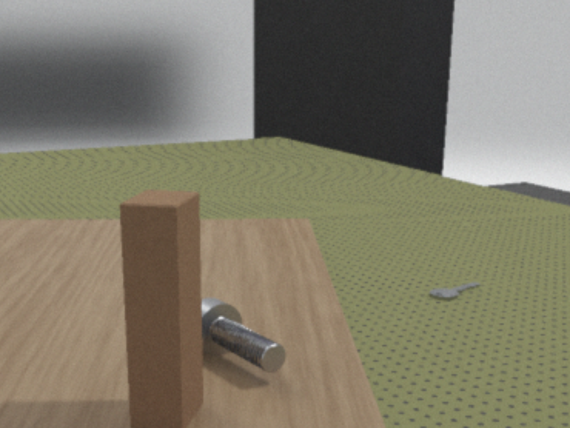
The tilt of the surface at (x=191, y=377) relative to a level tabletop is 90°.
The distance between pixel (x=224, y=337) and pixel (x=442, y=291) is 20.1 cm.
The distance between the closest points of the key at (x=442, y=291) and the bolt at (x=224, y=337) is 16.7 cm.
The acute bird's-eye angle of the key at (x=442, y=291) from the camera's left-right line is 42°.
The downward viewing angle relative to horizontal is 12°.
